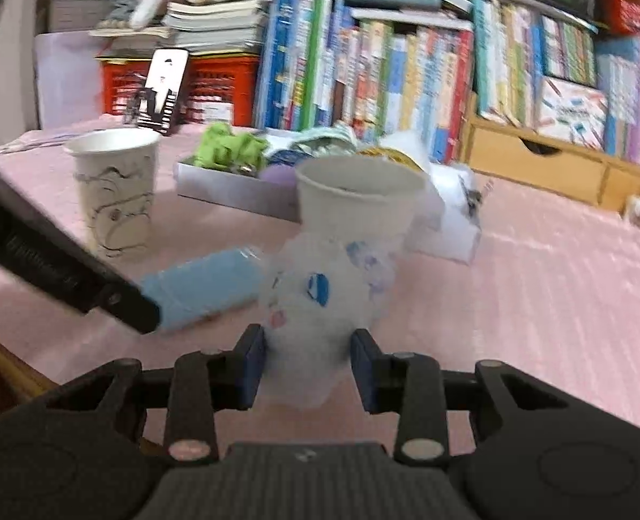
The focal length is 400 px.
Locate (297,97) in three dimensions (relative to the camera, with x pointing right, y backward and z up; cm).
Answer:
(-3.9, -65.8, 28.3)

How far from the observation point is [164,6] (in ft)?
1.985

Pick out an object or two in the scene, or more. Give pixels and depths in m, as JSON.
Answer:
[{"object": "white fluffy plush", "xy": [323, 305], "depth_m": 0.134}]

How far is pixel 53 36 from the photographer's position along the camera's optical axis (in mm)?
567

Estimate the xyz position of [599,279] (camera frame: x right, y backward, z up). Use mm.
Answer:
(279, -328, -22)

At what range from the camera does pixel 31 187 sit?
0.392 meters

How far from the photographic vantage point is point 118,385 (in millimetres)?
76

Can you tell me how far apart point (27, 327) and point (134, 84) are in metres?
0.665

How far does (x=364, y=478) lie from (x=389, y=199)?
0.164 meters

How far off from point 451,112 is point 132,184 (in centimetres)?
53.5

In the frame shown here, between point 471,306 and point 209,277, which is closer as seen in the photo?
point 209,277

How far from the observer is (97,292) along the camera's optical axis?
12.8 centimetres

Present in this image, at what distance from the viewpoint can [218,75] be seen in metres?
0.643

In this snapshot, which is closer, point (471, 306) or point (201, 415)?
point (201, 415)

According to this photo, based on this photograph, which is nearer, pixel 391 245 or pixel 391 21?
pixel 391 245

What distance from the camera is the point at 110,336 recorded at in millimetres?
215

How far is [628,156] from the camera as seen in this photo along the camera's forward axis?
19.99 inches

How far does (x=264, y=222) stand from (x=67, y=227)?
18.9cm
